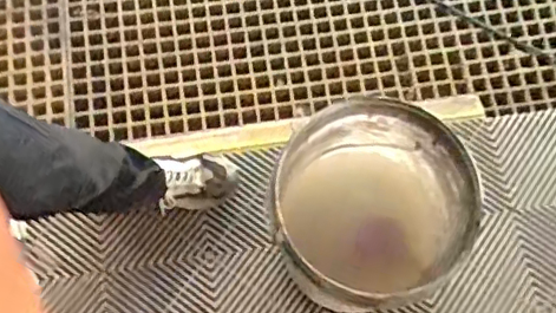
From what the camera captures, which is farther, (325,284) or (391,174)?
(391,174)

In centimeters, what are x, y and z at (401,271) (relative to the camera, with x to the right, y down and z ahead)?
(25.3, 23.3, 135.1)

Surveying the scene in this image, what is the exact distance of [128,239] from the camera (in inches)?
54.69

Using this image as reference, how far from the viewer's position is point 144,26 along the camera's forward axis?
1717mm

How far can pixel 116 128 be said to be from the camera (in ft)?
5.340

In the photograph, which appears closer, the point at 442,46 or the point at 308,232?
the point at 308,232

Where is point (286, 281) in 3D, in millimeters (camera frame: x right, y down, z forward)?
(18, 267, 1415)

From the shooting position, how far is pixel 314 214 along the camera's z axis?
1429 millimetres

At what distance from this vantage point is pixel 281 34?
1.879 m

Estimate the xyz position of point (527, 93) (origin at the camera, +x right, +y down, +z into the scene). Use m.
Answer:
(0.713, -0.179, 1.898)

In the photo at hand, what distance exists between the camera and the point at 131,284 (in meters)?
1.372

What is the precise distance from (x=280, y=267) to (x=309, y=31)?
0.760m

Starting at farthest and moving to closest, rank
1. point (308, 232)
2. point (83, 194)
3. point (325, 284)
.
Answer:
1. point (308, 232)
2. point (325, 284)
3. point (83, 194)

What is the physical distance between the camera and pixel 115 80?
1.671 meters

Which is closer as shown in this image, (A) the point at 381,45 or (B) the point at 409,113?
(B) the point at 409,113

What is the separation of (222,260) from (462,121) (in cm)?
73.3

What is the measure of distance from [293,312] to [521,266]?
553 millimetres

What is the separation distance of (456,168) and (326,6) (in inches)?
34.32

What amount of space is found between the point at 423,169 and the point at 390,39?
0.729 m

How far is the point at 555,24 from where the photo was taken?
2068 millimetres

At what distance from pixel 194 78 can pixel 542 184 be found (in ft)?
3.068

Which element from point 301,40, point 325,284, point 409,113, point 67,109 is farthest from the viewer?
point 301,40

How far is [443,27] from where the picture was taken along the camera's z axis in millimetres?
2042
